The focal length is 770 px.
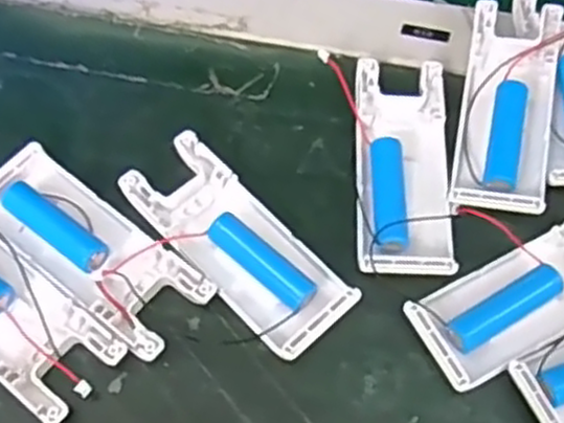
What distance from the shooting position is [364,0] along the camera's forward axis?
0.379 meters

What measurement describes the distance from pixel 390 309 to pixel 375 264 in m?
0.019

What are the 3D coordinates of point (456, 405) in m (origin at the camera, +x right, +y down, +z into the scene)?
(0.067, 0.074, 0.293)

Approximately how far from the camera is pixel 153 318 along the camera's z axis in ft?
1.009

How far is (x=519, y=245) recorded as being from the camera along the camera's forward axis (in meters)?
0.316

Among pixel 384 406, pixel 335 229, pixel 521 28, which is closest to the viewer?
pixel 384 406

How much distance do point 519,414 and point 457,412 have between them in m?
0.023

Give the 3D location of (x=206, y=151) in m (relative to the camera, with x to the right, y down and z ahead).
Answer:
(-0.032, -0.026, 0.333)

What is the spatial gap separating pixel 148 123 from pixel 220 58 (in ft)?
0.159

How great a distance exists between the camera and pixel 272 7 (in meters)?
0.379

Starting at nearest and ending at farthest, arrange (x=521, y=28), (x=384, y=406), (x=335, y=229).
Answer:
(x=384, y=406), (x=335, y=229), (x=521, y=28)

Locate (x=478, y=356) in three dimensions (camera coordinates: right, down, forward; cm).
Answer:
(7.6, 5.6, 29.8)

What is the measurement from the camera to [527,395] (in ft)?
0.940

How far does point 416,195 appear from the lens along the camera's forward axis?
331mm

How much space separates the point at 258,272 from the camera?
30.6 centimetres

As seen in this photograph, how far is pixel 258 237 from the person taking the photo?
310 millimetres

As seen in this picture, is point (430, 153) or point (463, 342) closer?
point (463, 342)

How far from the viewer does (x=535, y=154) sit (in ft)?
1.098

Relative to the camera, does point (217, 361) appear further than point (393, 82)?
No

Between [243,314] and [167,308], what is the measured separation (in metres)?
0.031

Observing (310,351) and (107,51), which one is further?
(107,51)

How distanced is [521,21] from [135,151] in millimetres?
191

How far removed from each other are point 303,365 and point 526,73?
0.170 metres
